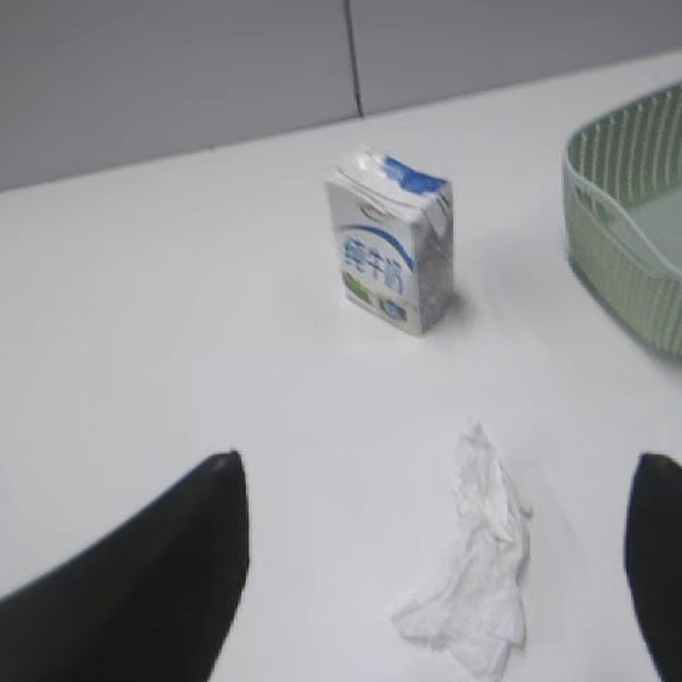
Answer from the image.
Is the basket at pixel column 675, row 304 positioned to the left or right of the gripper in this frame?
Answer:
It's right for the basket at pixel column 675, row 304.
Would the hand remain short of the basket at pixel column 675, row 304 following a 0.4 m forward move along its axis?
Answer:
Nope
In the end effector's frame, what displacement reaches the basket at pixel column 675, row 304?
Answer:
It's 0.116 m right, 0.037 m down and 0.212 m forward.
